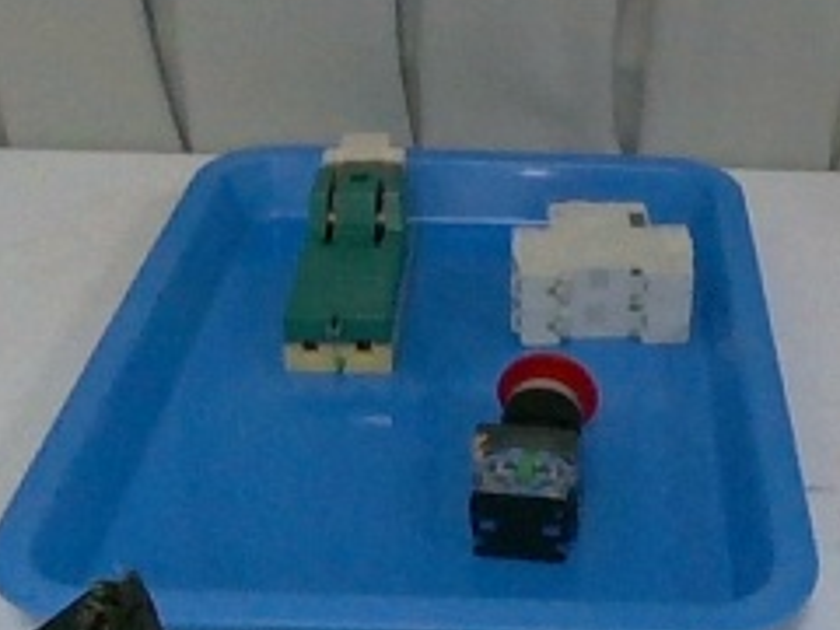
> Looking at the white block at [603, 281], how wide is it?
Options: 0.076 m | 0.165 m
0.076 m
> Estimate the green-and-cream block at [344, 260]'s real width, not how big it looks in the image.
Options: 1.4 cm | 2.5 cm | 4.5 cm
4.5 cm
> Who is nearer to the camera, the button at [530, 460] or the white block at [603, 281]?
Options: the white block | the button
the button
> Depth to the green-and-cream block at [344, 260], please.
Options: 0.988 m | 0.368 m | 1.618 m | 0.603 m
0.603 m
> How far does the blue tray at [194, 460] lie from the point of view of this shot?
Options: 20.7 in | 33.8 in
20.7 in
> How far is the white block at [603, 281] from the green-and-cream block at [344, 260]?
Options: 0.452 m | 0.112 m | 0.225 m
0.112 m
